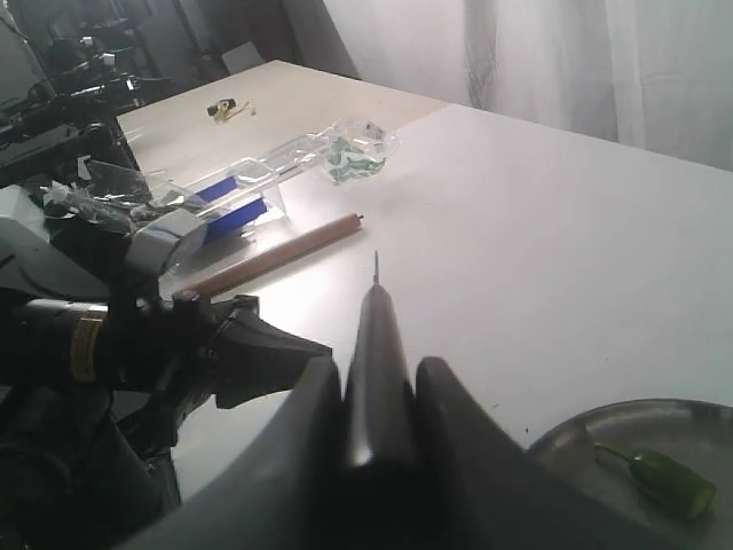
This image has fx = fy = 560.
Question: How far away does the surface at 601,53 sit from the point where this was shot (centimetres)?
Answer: 101

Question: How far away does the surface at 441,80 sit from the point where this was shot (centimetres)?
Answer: 160

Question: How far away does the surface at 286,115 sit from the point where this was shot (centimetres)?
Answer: 161

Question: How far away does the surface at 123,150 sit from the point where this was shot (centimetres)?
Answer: 135

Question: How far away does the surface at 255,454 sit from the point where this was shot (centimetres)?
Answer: 7

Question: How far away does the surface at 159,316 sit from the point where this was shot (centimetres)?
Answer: 39

